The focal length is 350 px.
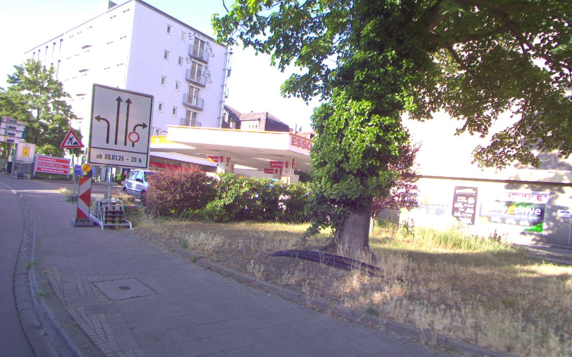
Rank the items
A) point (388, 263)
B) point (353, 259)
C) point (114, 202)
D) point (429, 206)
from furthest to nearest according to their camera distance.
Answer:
point (429, 206), point (114, 202), point (388, 263), point (353, 259)

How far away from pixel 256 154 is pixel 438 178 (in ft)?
41.3

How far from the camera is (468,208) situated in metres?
22.5

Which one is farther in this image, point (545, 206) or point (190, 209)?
point (545, 206)

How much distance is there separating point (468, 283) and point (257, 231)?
5.53m

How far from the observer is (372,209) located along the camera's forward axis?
6157 millimetres

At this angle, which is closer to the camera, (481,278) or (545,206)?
(481,278)

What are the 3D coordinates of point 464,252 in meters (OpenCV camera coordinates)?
(5.16, 2.04, 9.94)

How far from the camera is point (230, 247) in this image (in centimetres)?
700

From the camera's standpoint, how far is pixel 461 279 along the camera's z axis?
595 centimetres

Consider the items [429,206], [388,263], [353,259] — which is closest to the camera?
[353,259]

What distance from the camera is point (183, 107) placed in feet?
138

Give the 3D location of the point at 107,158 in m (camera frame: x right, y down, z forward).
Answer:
(-4.71, -0.51, 9.63)

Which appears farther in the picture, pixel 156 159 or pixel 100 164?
pixel 156 159

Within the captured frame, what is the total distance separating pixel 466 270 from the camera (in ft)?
22.2

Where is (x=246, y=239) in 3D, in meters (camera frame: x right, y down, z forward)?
(-0.88, 1.32, 7.92)

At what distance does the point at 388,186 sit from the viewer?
5907 millimetres

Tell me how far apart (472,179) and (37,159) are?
3526 centimetres

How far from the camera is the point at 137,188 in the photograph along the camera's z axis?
15.9 m

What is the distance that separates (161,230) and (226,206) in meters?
3.08

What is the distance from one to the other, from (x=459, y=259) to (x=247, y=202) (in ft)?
21.5

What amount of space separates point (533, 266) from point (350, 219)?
6458mm

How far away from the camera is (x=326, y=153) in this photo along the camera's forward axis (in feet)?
18.5
